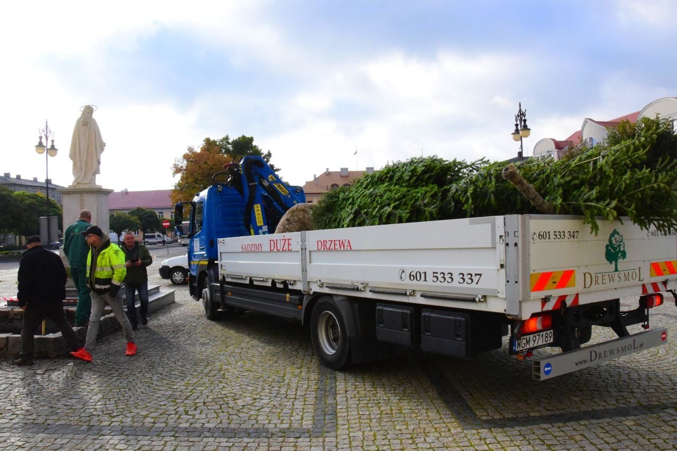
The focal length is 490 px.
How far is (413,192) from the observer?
5.40m

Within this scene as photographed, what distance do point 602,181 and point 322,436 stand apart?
3.12m

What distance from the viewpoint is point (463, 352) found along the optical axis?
3.95 meters

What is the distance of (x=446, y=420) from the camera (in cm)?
398

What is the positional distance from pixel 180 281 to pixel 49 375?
35.1 feet

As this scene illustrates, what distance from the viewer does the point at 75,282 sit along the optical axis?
7668mm

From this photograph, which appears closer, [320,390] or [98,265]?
[320,390]

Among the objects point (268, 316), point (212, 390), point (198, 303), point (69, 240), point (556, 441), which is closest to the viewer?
point (556, 441)

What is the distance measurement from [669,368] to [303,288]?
409 cm

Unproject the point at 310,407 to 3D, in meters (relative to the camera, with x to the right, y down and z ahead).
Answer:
(-0.25, 1.64, 4.38)

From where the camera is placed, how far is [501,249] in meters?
3.65

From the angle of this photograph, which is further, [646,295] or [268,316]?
[268,316]

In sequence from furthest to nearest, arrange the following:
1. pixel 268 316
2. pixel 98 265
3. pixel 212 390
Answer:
pixel 268 316 → pixel 98 265 → pixel 212 390

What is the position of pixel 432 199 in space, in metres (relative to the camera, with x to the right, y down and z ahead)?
(1.01, -0.28, 5.21)

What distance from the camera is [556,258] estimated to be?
379 cm

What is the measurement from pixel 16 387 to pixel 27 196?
66109 mm

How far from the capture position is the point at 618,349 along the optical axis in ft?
14.0

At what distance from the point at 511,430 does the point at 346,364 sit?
202 centimetres

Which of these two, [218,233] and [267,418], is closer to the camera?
[267,418]

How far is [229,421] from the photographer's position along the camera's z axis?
4094 millimetres

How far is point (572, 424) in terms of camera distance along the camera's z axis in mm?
3805

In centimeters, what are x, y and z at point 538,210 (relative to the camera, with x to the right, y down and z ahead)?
(181, -13, 441)

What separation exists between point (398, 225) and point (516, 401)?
191cm
